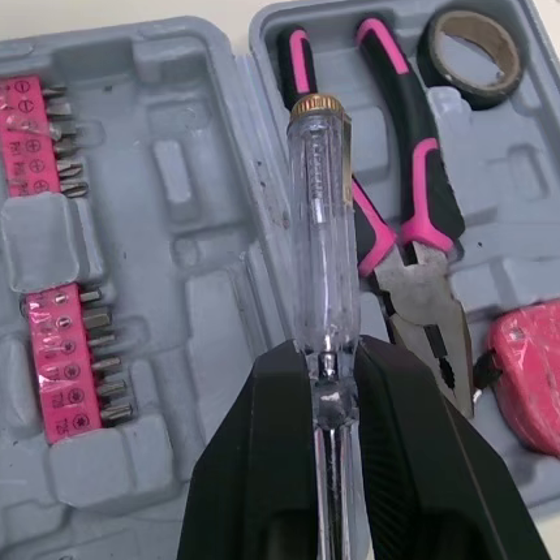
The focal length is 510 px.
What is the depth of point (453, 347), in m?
0.172
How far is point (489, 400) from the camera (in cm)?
17.9
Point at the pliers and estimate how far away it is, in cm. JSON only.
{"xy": [426, 317], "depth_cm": 17.3}
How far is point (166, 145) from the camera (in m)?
0.178
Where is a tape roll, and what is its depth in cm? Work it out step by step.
Position in the image: (469, 26)
Opposite edges: (424, 34), (518, 81)
Span in the image = √((518 - 424)² + (81 - 34)²) = 105 px
Physical span ≈ 4.2 cm
Depth = focal length · physical span / span in the image = 510 · 4.2 / 105 = 20.4 cm
